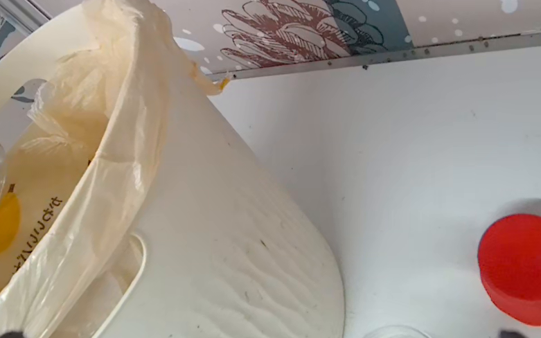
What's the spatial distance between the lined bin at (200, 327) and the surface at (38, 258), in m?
Approx. 0.116 m.

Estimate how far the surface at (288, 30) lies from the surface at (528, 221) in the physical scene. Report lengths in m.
Approx. 0.384 m.

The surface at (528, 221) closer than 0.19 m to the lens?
No.

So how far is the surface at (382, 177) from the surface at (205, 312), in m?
Approx. 0.261 m.

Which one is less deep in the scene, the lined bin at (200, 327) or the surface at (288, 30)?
The lined bin at (200, 327).

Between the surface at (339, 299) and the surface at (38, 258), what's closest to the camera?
The surface at (38, 258).

